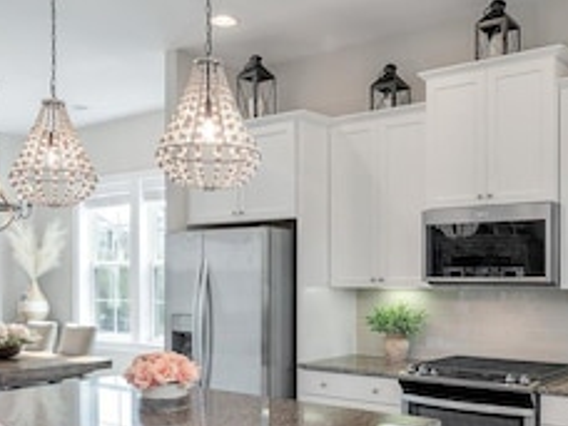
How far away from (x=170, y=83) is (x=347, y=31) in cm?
127

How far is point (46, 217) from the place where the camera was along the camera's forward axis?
8055mm

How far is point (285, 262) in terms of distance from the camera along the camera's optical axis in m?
4.53

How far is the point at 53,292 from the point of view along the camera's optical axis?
26.0ft

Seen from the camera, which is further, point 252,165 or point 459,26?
point 459,26

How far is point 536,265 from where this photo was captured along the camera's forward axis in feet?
12.2

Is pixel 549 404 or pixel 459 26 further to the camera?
pixel 459 26

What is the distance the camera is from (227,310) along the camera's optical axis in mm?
4534

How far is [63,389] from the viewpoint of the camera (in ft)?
11.0

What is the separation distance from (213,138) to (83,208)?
16.9 feet

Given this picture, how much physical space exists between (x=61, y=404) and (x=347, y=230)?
2.17m

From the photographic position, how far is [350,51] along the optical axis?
16.6ft

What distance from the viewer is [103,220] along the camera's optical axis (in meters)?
7.60

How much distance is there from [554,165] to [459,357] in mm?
1194

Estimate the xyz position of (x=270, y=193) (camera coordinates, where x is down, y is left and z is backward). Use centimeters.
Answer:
(-10, 8, -466)

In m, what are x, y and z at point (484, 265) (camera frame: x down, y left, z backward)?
(0.29, -1.07, -3.88)

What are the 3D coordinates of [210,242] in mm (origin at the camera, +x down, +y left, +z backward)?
(208, 460, -4686)

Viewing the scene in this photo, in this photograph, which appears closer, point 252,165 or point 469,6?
point 252,165

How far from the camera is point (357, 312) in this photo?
4.87m

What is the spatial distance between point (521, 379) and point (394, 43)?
235 centimetres

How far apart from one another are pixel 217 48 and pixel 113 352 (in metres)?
3.43
